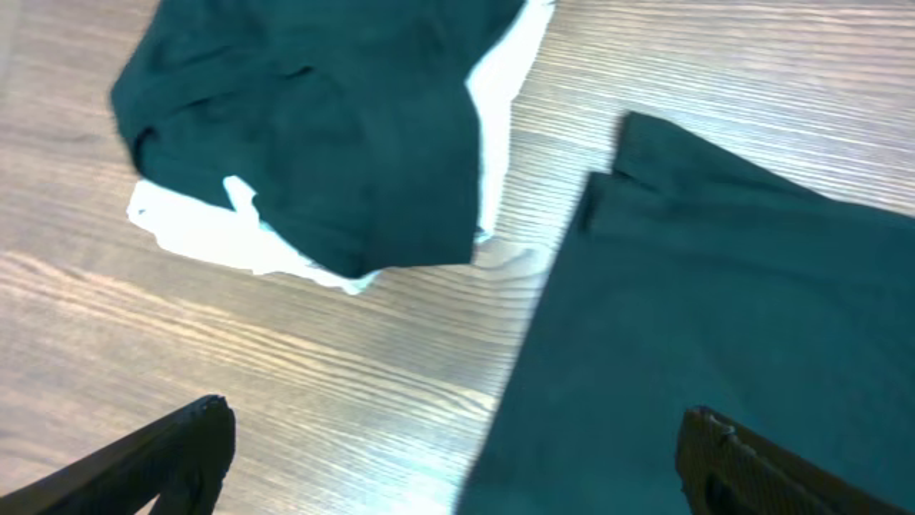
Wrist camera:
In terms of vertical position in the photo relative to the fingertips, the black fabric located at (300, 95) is further up.
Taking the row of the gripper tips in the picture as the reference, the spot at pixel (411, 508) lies below it.
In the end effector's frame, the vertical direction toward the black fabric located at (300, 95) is up.
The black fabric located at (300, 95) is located 0.239 meters from the end effector's fingertips.
